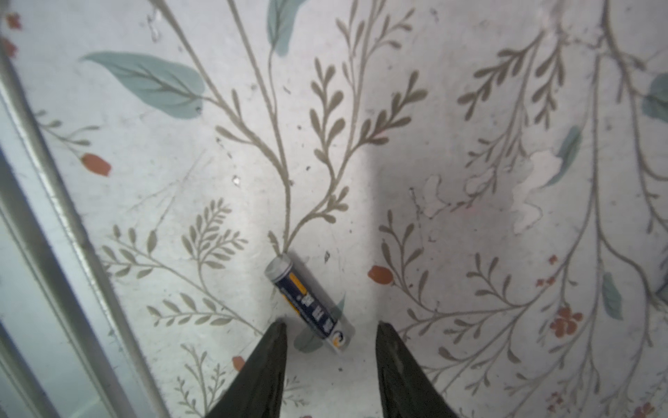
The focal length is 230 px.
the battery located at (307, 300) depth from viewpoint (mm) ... 89
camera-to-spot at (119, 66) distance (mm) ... 69
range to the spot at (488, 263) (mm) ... 95
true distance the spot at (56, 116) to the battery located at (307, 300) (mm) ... 97
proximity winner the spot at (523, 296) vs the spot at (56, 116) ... spot at (56, 116)
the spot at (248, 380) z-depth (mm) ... 64
